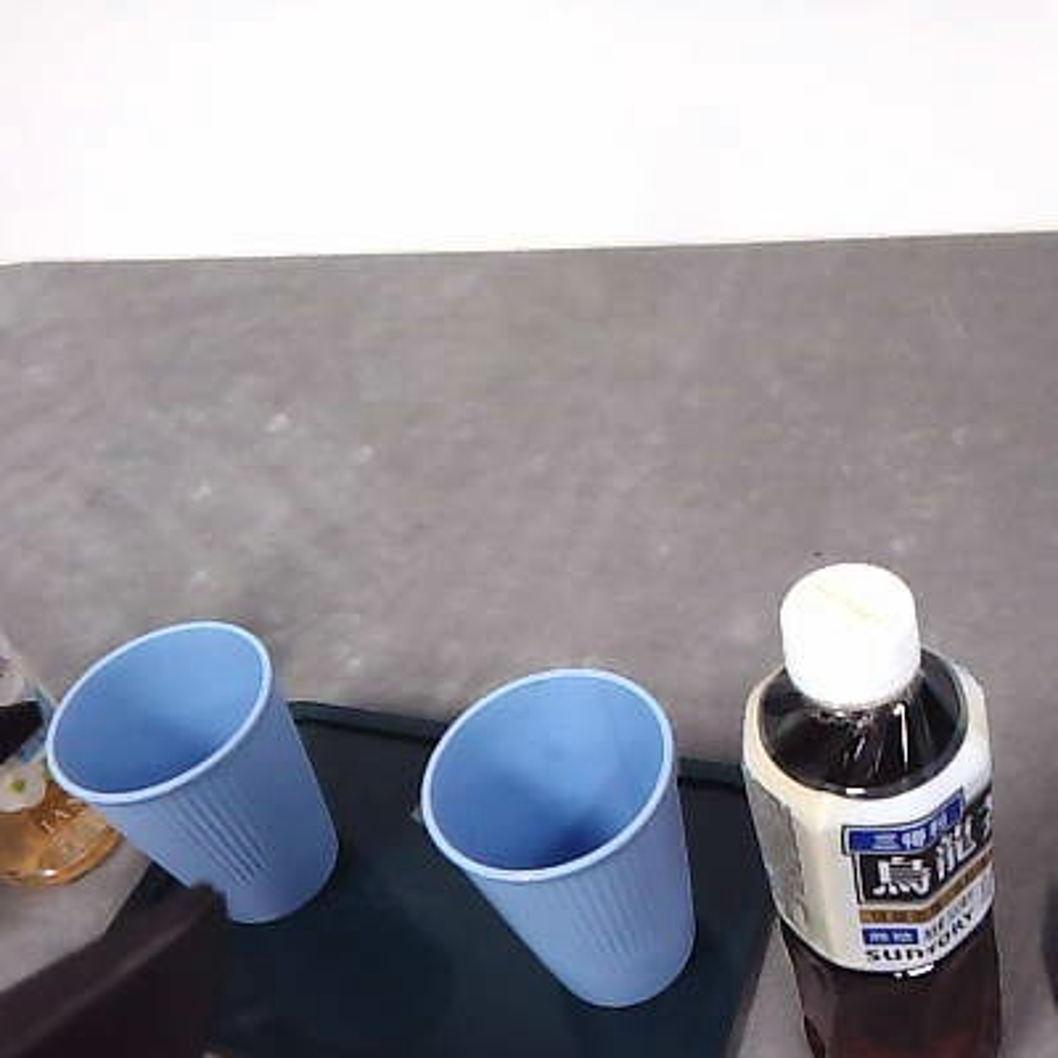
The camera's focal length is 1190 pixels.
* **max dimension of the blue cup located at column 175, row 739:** 11.9 centimeters
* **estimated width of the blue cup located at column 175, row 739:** 7.1 centimeters
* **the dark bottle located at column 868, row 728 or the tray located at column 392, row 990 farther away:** the tray
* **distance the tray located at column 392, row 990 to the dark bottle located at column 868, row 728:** 25.8 centimeters
